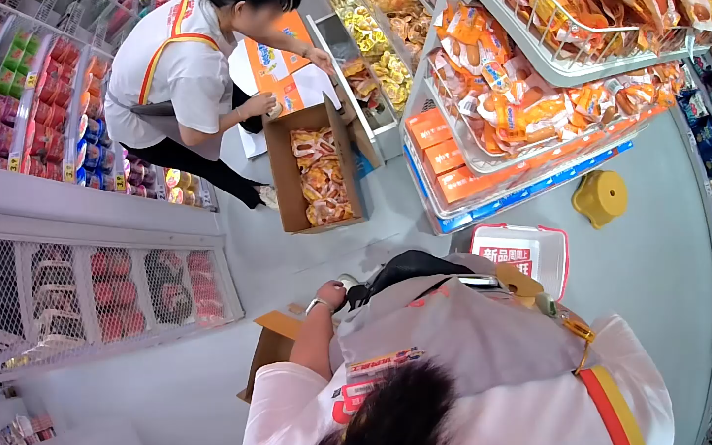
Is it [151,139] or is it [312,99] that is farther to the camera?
[312,99]

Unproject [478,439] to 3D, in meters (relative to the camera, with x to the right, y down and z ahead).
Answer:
(0.093, 0.157, 0.166)

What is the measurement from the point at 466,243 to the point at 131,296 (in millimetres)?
1461

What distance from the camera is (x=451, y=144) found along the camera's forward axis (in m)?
0.759

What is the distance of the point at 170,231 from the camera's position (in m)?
1.208

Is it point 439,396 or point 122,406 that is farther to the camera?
point 122,406

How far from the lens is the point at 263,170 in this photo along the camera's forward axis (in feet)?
5.338

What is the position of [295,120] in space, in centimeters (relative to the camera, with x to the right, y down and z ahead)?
(-31.0, -53.0, 149.0)

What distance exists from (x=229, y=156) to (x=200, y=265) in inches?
23.46

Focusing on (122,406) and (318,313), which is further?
(122,406)

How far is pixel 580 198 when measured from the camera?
1.250 m

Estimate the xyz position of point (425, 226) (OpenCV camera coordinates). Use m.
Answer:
(0.339, 0.017, 1.455)

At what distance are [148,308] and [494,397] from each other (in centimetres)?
117.7

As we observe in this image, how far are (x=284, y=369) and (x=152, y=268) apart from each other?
3.245 feet

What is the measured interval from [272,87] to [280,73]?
96mm

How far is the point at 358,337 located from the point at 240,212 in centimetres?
143.5

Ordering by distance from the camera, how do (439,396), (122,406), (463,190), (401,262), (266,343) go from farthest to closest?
(122,406) > (266,343) > (463,190) > (401,262) > (439,396)

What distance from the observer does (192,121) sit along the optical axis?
701 millimetres

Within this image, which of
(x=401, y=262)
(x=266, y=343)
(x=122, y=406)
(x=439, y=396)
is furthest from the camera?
(x=122, y=406)

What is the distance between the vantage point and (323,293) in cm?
70.2

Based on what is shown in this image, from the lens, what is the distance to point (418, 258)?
0.571 m

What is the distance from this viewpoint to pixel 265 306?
1.539 meters

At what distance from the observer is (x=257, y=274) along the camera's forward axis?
5.130ft
